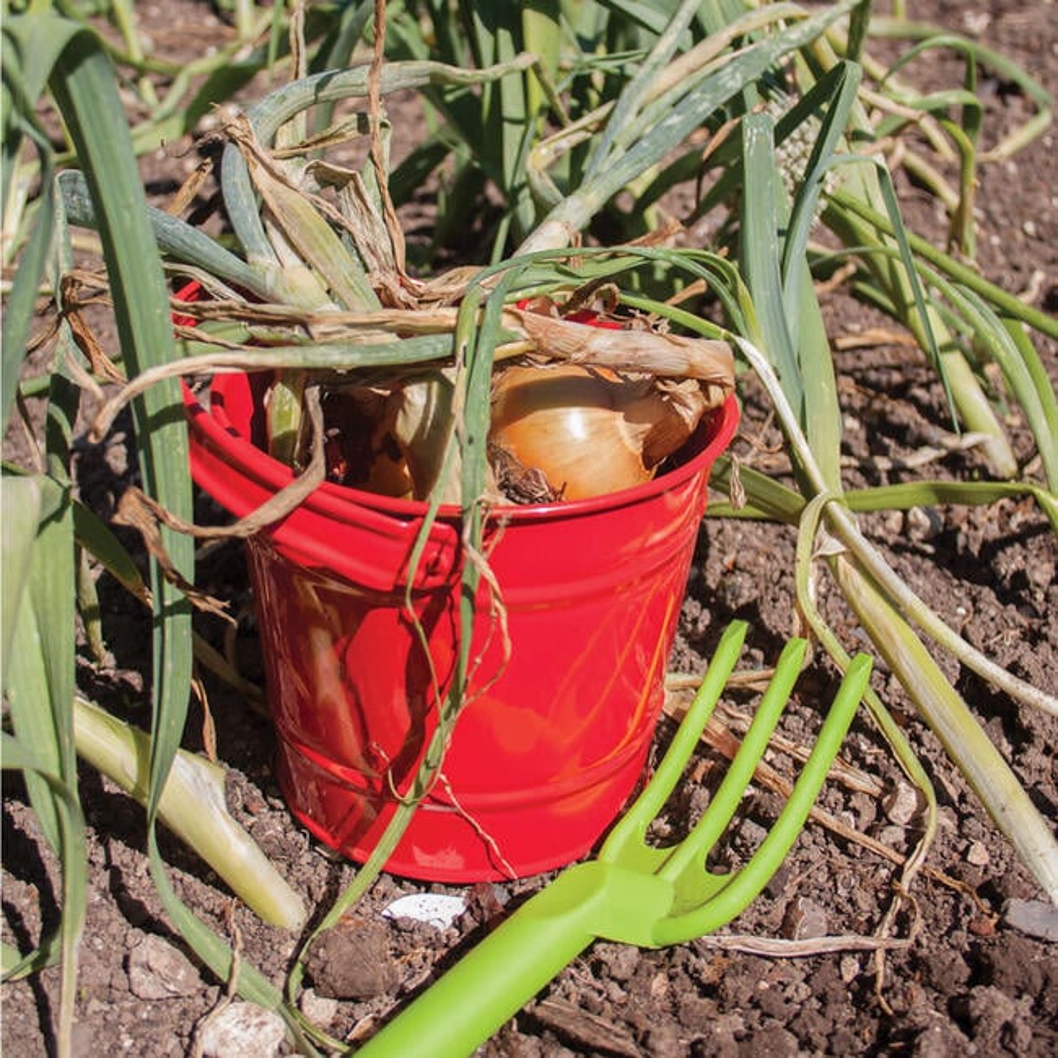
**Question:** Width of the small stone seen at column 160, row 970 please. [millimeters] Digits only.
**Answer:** 25

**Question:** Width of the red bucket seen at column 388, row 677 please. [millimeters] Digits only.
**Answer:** 185

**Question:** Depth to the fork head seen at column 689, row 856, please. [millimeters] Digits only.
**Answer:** 707

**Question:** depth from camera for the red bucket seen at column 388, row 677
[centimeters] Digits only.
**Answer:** 66.7

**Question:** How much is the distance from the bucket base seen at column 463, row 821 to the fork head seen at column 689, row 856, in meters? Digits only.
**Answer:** 0.077

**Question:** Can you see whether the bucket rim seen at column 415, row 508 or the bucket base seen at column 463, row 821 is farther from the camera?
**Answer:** bucket base

